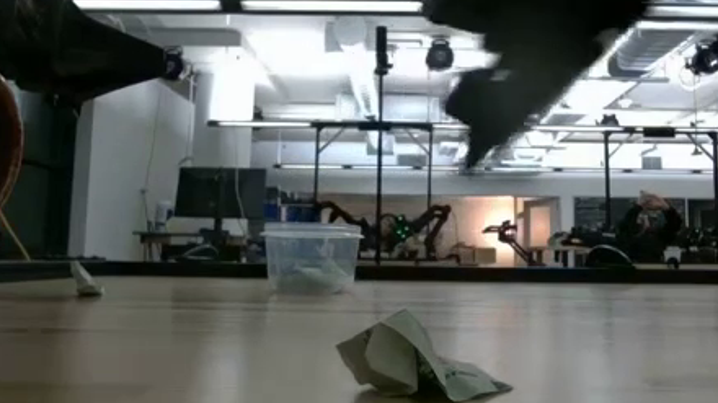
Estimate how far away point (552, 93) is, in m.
0.307
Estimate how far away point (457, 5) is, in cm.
36.2
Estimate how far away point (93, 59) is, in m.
0.390
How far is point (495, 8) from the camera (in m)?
0.360
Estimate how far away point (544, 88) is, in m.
0.307
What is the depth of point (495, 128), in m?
0.302
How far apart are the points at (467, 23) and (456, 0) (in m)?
0.024
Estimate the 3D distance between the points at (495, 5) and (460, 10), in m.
0.024
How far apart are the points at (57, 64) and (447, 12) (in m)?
0.277
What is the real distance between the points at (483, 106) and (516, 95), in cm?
7.8
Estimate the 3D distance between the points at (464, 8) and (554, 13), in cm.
8.3
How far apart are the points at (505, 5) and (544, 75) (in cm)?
7.6
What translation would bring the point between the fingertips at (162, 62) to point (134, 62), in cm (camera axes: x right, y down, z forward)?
-1.0, 0.7, -2.5
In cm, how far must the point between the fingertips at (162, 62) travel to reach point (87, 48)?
5.7
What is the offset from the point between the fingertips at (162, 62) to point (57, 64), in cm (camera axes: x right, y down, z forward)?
-4.6, 1.7, -6.1
